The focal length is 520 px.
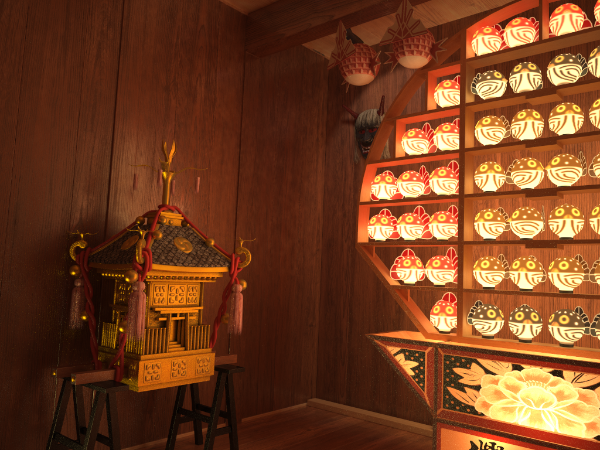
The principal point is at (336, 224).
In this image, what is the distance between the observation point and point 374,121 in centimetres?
350

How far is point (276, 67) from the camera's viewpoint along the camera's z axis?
3.48m

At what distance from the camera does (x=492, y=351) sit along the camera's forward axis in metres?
2.15

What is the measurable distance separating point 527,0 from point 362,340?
222 centimetres

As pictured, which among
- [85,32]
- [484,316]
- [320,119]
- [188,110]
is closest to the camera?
[484,316]

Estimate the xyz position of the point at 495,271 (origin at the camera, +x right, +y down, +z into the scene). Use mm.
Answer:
(712, 208, 2316)

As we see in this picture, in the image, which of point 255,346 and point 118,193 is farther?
point 255,346

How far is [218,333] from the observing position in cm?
303

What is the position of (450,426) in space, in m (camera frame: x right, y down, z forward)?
(0.49, 0.87, 2.23)

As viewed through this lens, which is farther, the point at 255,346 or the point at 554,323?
the point at 255,346

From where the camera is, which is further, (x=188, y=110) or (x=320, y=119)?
(x=320, y=119)

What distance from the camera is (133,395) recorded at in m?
2.61

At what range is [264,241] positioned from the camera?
3340 mm

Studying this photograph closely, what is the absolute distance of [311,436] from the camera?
290cm

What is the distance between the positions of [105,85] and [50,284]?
990mm

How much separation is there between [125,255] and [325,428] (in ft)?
5.28

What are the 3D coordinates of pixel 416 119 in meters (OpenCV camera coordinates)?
(0.42, -0.55, 2.70)

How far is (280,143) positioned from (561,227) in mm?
1951

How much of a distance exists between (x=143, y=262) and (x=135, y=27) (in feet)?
4.41

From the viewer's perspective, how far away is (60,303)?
2.35m

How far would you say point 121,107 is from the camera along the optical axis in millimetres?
2598

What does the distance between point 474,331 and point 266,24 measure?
7.28ft

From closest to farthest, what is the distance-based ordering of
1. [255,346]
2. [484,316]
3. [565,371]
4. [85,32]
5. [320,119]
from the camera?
1. [565,371]
2. [484,316]
3. [85,32]
4. [255,346]
5. [320,119]
